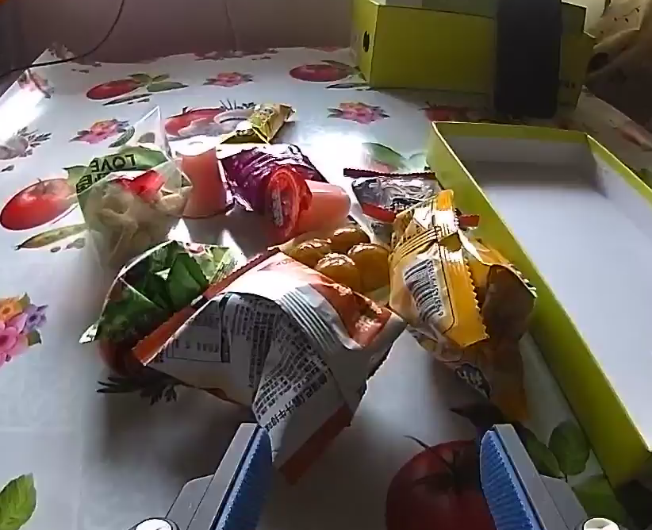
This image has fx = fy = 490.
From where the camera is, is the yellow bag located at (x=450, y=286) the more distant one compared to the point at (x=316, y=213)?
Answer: no
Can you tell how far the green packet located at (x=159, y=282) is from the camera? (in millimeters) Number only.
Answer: 217
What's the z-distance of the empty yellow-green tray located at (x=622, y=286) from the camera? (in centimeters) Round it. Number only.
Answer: 27
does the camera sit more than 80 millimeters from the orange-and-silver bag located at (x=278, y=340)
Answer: yes
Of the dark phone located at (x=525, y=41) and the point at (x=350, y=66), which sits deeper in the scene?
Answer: point at (x=350, y=66)
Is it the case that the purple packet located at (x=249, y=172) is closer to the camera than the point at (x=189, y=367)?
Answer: no
